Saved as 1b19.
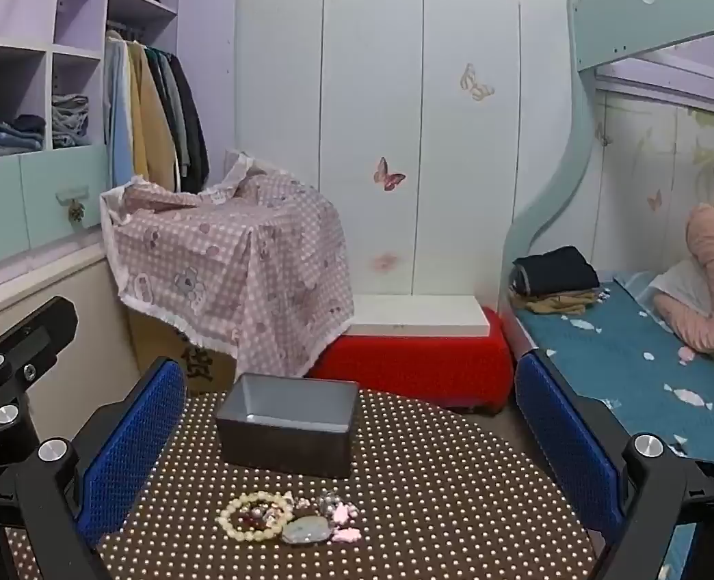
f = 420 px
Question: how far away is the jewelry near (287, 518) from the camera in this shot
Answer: about 35.4 cm

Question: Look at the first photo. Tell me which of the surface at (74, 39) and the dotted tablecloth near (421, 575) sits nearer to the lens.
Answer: the dotted tablecloth near (421, 575)

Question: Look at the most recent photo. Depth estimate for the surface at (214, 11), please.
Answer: about 137.2 cm

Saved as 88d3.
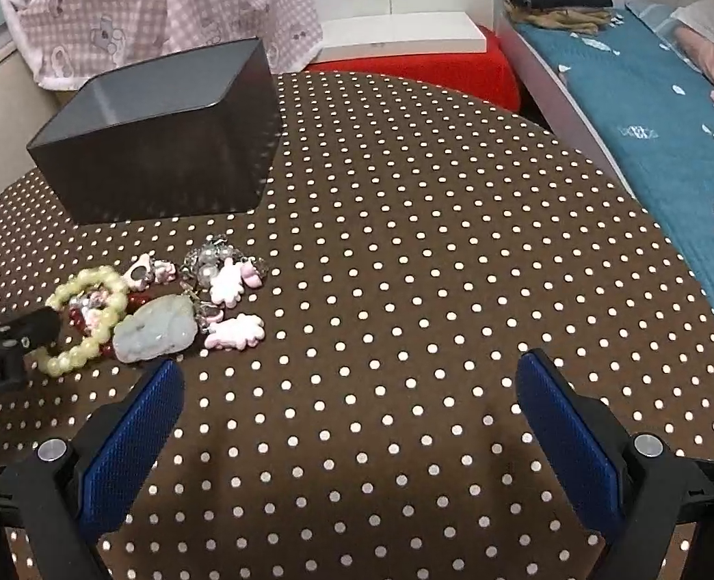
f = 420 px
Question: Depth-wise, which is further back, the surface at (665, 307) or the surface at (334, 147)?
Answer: the surface at (334, 147)

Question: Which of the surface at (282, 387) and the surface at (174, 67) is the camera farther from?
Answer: the surface at (174, 67)

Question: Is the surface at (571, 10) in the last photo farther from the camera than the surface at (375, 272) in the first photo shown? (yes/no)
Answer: no

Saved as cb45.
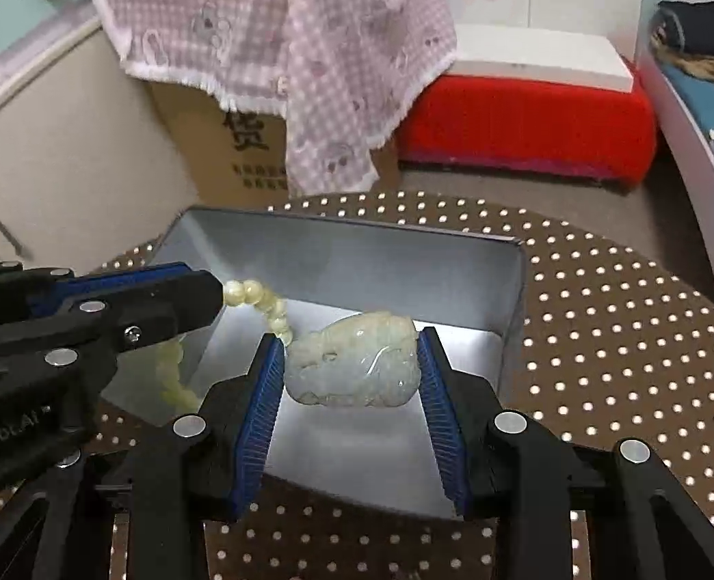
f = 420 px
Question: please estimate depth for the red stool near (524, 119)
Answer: about 101.2 cm

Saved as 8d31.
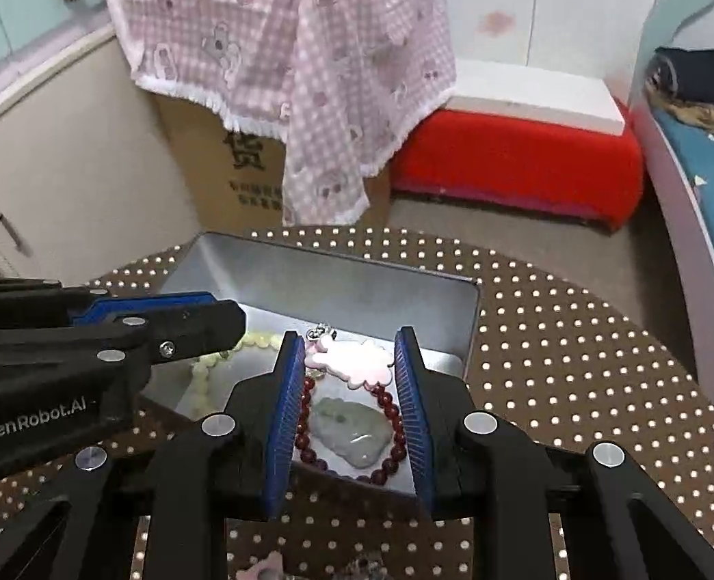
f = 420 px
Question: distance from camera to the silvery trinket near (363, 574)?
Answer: about 15.7 cm

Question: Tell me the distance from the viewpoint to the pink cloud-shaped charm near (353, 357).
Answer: about 22.4 cm

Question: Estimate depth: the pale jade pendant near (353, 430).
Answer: about 19.7 cm

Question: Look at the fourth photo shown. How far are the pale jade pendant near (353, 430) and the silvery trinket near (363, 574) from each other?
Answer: about 7.2 cm

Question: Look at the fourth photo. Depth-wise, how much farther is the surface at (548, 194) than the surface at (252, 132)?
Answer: about 46.2 cm

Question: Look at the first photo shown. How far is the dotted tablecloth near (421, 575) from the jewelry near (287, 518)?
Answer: about 13.4 cm

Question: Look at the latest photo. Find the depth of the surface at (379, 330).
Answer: about 22.7 cm

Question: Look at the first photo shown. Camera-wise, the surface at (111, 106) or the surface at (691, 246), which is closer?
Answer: the surface at (111, 106)

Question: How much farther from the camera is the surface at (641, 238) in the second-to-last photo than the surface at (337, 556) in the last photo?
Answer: 86.1 cm

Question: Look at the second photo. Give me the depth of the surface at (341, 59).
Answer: about 112.9 cm

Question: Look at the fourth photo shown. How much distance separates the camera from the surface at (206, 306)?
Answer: about 13.7 cm

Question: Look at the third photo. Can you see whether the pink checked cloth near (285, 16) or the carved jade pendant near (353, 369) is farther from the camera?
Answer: the pink checked cloth

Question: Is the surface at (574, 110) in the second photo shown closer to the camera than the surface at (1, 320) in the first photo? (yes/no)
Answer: no

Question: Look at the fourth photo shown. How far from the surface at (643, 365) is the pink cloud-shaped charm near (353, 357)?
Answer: about 17.2 cm

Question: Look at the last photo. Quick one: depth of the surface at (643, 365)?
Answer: about 20.6 cm

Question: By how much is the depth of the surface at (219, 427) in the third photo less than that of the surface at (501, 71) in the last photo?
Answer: 106.4 cm

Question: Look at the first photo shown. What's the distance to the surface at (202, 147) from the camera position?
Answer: about 151.4 cm

